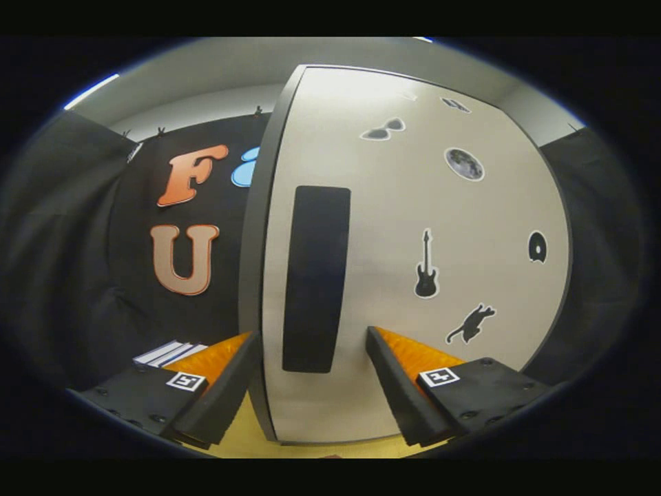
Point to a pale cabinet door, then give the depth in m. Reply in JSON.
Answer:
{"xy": [411, 227], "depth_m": 0.171}

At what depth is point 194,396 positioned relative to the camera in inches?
2.21

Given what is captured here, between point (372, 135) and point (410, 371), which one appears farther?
point (372, 135)

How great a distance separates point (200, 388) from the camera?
0.063m

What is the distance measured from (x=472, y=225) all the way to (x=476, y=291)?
0.068m

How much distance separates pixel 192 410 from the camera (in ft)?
0.159

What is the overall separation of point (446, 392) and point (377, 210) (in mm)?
146

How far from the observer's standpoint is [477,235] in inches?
6.87

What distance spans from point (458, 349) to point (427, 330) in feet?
0.161

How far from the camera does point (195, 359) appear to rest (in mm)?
92

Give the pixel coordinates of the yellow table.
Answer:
[242, 444]

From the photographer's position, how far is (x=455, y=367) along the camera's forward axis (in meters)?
0.079

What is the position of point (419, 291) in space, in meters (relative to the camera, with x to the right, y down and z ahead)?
(0.072, 0.039, 0.168)

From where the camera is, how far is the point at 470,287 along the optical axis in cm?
17.1

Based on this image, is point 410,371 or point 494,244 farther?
point 494,244

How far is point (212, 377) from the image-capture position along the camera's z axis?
0.080 m

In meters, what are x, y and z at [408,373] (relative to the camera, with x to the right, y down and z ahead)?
(0.040, 0.070, 0.090)

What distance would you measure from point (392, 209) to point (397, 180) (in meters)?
0.029
